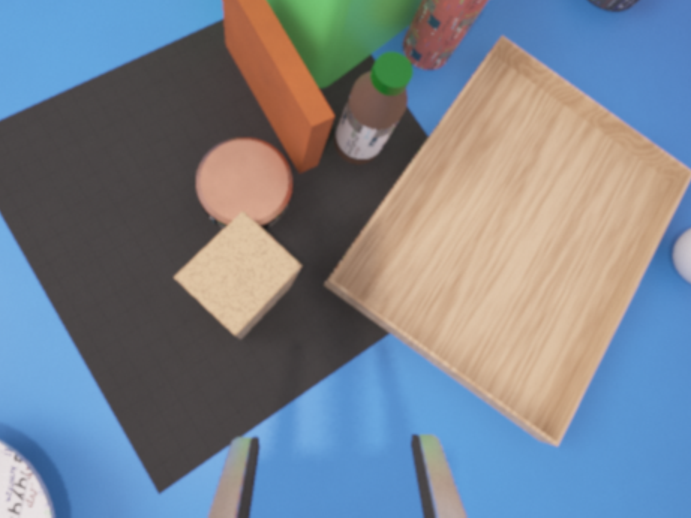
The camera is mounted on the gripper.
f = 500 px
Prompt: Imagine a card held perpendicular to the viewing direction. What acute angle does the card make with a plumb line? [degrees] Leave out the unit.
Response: 76

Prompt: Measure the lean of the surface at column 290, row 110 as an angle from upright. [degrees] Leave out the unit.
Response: 0

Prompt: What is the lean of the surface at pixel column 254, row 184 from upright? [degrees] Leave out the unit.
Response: 90

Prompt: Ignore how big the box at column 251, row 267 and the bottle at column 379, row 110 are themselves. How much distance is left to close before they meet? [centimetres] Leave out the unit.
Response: 13.1

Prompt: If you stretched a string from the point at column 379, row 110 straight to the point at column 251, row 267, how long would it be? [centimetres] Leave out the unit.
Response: 16.5

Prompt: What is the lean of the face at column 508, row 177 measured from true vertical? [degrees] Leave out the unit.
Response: 90

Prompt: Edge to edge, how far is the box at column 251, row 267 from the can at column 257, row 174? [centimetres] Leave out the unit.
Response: 1.2

